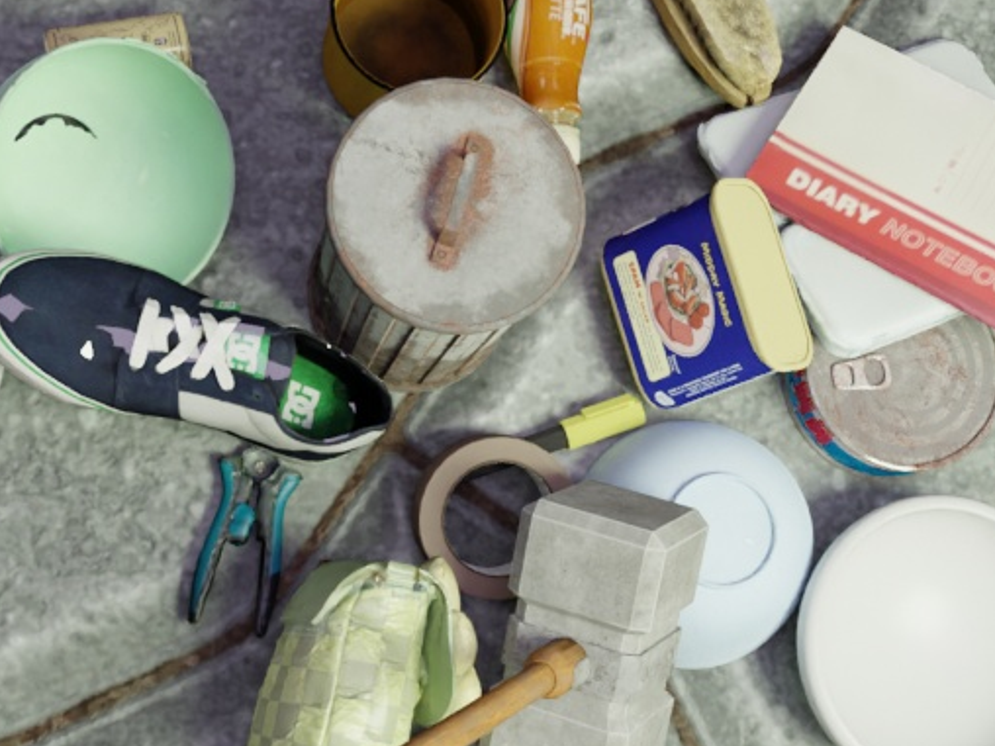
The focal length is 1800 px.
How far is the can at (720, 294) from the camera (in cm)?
105.8
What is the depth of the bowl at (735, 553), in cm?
105.1
